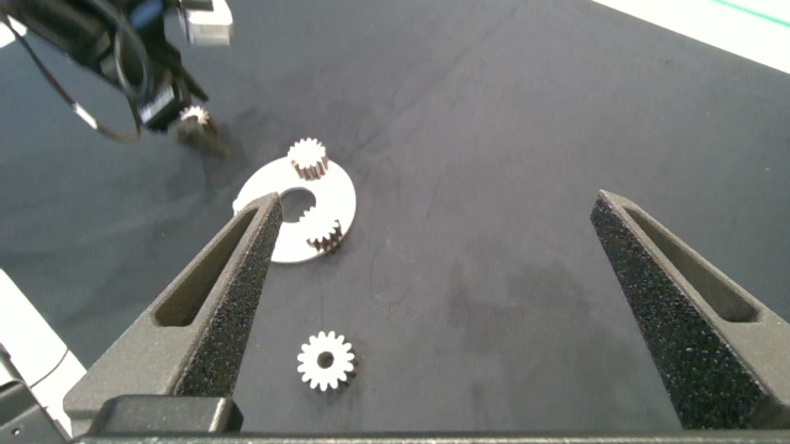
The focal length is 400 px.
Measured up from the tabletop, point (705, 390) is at 31 centimetres.
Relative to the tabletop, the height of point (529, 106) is 0 centimetres.
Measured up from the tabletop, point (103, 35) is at 17 centimetres.
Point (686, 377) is 30 centimetres above the tabletop.
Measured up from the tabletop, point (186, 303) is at 31 centimetres.
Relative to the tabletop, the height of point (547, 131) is 0 centimetres.
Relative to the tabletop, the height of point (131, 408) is 33 centimetres.
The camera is 39 centimetres above the tabletop.
